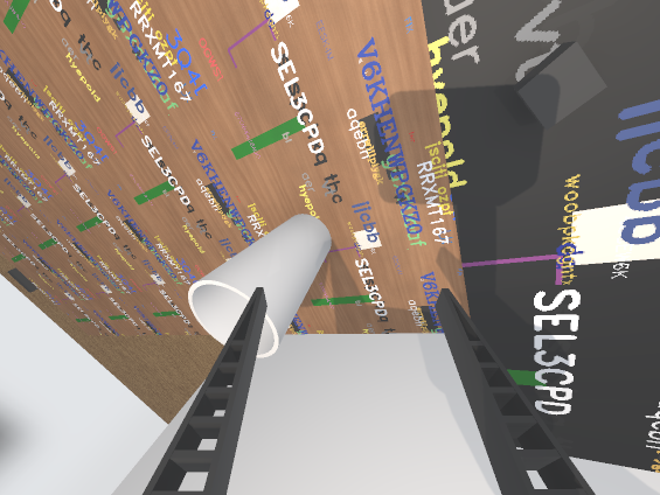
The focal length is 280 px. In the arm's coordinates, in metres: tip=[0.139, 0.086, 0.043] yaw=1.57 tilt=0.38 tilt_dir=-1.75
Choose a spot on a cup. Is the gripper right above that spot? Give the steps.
Cup: pixel (270, 269)
Spot straight below the gripper: (400, 199)
Gap right in the picture ≈ -0.062 m
Gap up in the picture ≈ -0.022 m
Picture right, in the arm's axes = (cos(yaw), sin(yaw)) = (cos(1.57), sin(1.57)) = (0.001, 1.000)
Picture up, in the arm's axes = (-sin(yaw), cos(yaw)) = (-1.000, 0.001)
Move = gap right · picture right + gap up · picture up = -0.062 · (0.001, 1.000) + (-0.022) · (-1.000, 0.001) = (0.022, -0.062) m
Target = tip + move = (0.139, 0.086) + (0.022, -0.062) = (0.161, 0.024) m
Distance to move = √(0.022² + (-0.062)²) = 0.066 m
Lined up (within 0.02 m)? 0.066 ≥ 0.02, so no
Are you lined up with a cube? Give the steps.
Cube: pixel (560, 84)
Spot straight below the gripper: (400, 199)
Gap right in the picture ≈ 0.064 m
Gap up in the picture ≈ 0.074 m
Picture right, in the arm's axes = (cos(yaw), sin(yaw)) = (cos(1.57), sin(1.57)) = (0.001, 1.000)
Picture up, in the arm's axes = (-sin(yaw), cos(yaw)) = (-1.000, 0.001)
Move = gap right · picture right + gap up · picture up = 0.064 · (0.001, 1.000) + 0.074 · (-1.000, 0.001) = (-0.074, 0.064) m
Target = tip + move = (0.139, 0.086) + (-0.074, 0.064) = (0.065, 0.150) m
Distance to move = √((-0.074)² + 0.064²) = 0.098 m
Lined up (within 0.02 m)? 0.098 ≥ 0.02, so no
